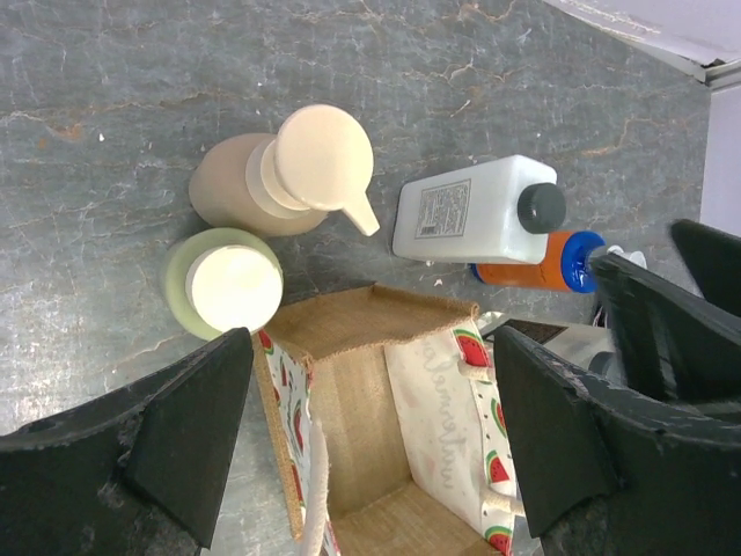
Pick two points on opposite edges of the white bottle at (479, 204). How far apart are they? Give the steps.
Real size ≈ 7.4 cm
Edge pixels: (478, 262), (480, 165)
Size in pixels = √((480 − 478)² + (262 − 165)²) = 97 px
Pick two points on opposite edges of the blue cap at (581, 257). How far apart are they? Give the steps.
Real size ≈ 5.4 cm
Edge pixels: (574, 290), (587, 230)
Size in pixels = √((587 − 574)² + (290 − 230)²) = 61 px
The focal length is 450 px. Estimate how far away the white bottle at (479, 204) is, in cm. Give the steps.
Depth = focal length × real size / size in pixels = 450 × 7.4 / 97 = 34.3 cm
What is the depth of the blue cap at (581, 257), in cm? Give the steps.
Depth = focal length × real size / size in pixels = 450 × 5.4 / 61 = 39.8 cm
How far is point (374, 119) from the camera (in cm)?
44.3
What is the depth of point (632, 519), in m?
0.069
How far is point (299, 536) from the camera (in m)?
0.423
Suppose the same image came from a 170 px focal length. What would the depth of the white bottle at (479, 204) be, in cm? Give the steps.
Depth = focal length × real size / size in pixels = 170 × 7.4 / 97 = 13.0 cm
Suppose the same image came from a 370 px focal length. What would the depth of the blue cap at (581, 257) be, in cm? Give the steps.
Depth = focal length × real size / size in pixels = 370 × 5.4 / 61 = 32.8 cm
